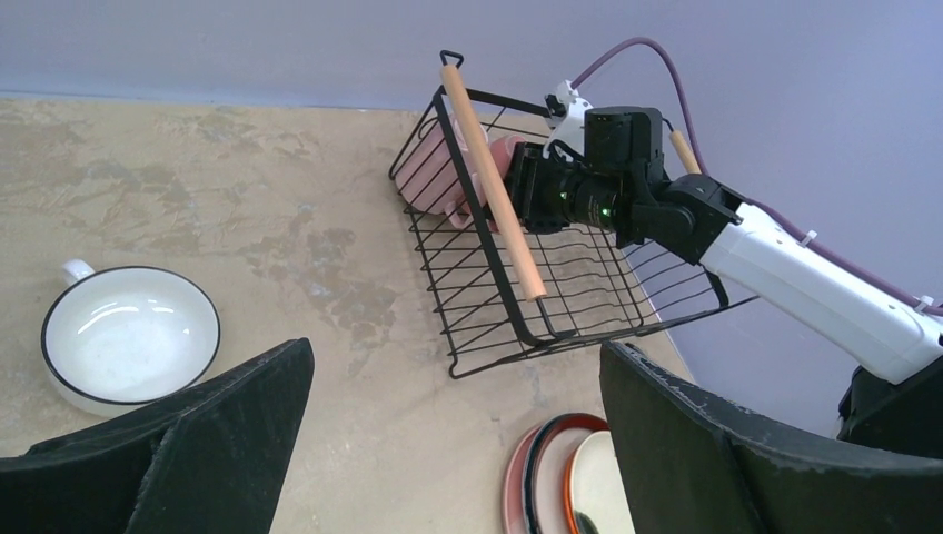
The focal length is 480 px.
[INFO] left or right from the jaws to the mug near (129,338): left
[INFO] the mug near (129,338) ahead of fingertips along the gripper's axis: 13.1 cm
